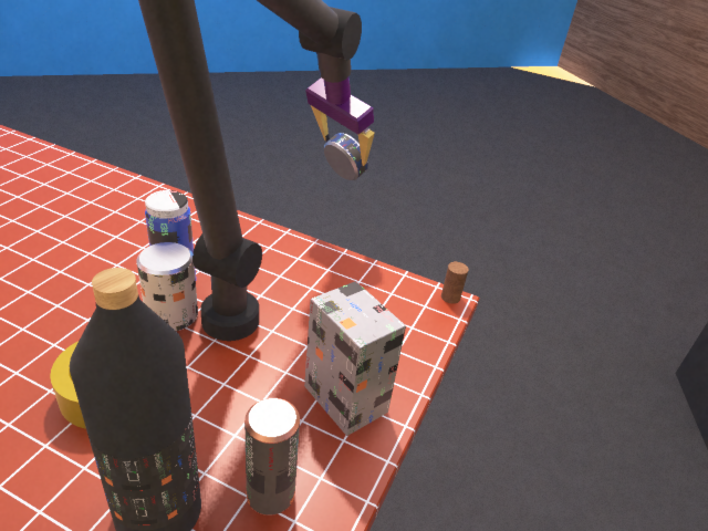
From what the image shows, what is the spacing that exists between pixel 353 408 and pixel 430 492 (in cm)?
99.5

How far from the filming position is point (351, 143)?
0.995 m

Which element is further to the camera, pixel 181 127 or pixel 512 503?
pixel 512 503

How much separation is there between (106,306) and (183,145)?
0.822 ft

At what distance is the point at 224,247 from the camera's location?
2.365ft

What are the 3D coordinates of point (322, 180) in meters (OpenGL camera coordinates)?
(-0.159, 0.428, -2.877)

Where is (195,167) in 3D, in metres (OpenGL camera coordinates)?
(-0.175, 0.108, -0.627)

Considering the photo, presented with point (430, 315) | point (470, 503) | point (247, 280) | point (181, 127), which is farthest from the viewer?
point (470, 503)

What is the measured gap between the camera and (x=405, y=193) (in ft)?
9.386

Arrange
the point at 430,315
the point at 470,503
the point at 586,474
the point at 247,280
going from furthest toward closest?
1. the point at 586,474
2. the point at 470,503
3. the point at 430,315
4. the point at 247,280

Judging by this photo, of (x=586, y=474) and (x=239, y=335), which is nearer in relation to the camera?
(x=239, y=335)

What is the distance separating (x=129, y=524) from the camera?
540mm

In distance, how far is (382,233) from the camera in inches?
99.95

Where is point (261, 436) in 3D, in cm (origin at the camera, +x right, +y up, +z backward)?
(-8.6, -16.0, -53.2)

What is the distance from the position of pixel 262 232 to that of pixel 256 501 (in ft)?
1.775

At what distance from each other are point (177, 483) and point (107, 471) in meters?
0.064

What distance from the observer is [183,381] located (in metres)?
0.476

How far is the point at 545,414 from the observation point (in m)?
1.798

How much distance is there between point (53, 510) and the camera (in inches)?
23.29

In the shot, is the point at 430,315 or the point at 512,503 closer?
the point at 430,315

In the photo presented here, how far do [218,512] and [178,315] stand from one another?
289 mm

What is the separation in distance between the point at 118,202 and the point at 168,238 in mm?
323

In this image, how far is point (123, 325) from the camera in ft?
1.389
